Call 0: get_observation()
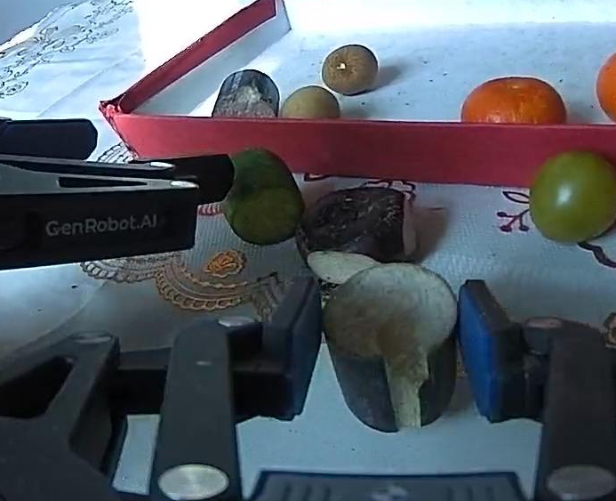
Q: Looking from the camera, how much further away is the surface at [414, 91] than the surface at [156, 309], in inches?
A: 3.5
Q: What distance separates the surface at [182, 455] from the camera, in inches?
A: 2.7
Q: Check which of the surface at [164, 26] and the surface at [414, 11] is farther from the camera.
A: surface at [164, 26]
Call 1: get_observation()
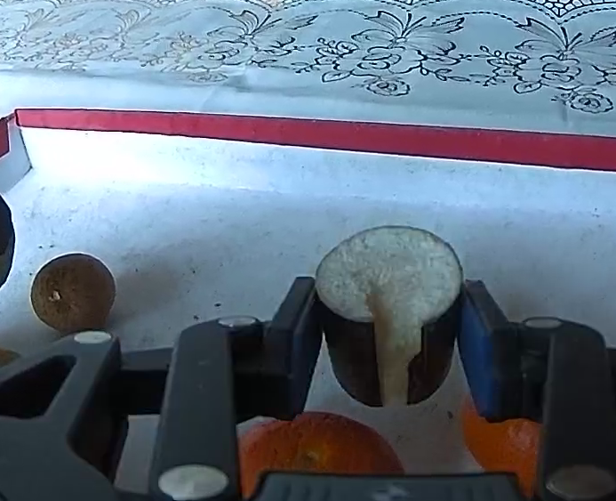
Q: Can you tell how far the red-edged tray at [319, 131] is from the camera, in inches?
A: 10.9
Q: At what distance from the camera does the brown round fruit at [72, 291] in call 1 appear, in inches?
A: 8.6
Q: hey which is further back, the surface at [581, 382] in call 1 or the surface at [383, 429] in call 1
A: surface at [383, 429] in call 1
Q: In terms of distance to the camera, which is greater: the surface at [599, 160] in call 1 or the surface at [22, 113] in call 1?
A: surface at [22, 113] in call 1
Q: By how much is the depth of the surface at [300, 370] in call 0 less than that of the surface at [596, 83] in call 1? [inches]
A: 10.2
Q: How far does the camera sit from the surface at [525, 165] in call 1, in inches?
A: 10.1
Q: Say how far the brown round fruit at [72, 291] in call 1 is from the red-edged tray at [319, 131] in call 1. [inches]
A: 4.9
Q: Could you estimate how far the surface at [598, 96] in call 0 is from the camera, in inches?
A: 10.5
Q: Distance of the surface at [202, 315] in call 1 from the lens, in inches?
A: 9.2
